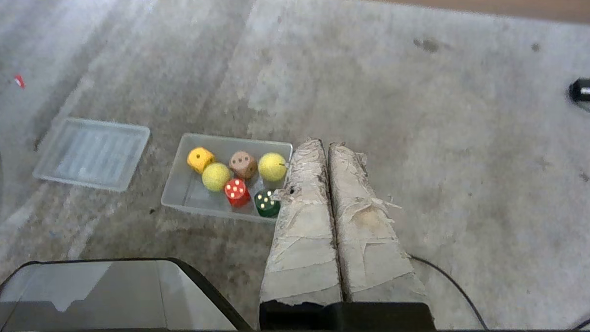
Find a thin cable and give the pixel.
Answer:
(450,279)

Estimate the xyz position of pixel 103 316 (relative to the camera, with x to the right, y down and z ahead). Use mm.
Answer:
(-265, 208, 433)

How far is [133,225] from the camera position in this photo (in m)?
0.75

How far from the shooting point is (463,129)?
0.78m

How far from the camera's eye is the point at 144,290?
1.446 feet

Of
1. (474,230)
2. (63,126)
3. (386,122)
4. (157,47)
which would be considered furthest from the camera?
(157,47)

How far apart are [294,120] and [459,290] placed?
1.774ft

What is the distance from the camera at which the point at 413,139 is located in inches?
30.73

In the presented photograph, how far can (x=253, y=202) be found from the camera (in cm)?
74.1

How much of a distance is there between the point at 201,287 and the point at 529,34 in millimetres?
1072

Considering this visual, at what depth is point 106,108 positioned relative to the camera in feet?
2.98

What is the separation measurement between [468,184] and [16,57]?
55.36 inches

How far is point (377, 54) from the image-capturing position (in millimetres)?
905

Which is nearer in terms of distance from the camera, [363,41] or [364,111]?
[364,111]

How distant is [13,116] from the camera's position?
92.8 centimetres

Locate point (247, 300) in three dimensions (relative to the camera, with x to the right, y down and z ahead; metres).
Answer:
(-0.100, 0.284, 0.657)

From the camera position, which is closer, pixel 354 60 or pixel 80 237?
pixel 80 237

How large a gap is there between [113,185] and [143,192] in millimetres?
88
